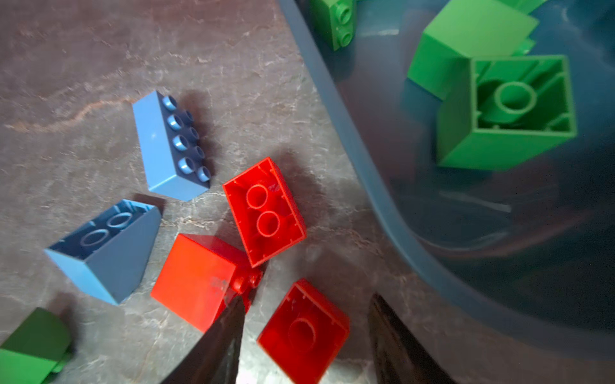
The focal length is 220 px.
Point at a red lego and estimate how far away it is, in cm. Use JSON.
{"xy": [304, 335], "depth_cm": 10.2}
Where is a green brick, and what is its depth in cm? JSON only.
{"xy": [503, 120], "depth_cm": 8.8}
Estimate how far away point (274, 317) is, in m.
0.103
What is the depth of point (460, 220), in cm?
11.4
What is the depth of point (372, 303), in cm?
8.9
